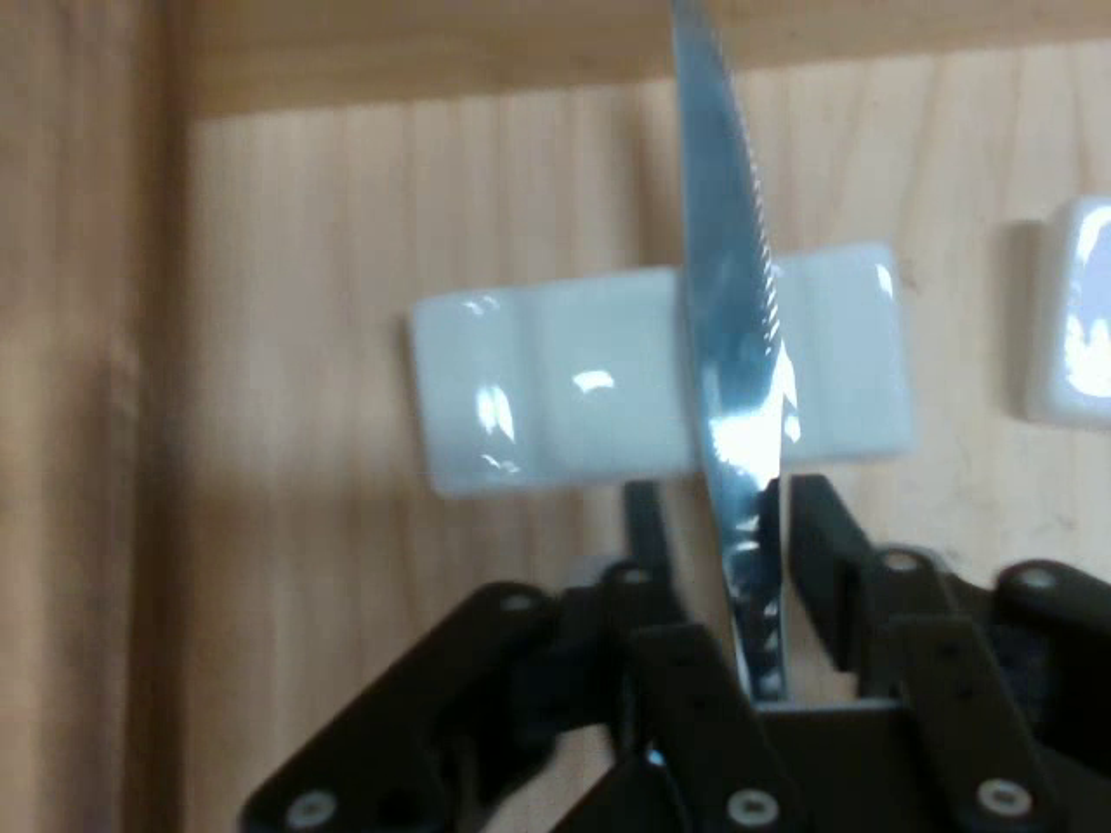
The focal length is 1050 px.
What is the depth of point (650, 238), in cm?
23.5
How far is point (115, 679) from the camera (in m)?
0.13
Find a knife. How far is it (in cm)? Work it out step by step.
Location: (729, 313)
Edges: (686, 355), (782, 345)
Size in the image = √((782 − 686)² + (355 − 345)²) = 97 px
Actual size ≈ 1.8 cm
Distance from the camera = focal length × actual size / size in the image = 1050 × 1.8 / 97 = 19.5 cm
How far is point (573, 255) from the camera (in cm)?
23.7
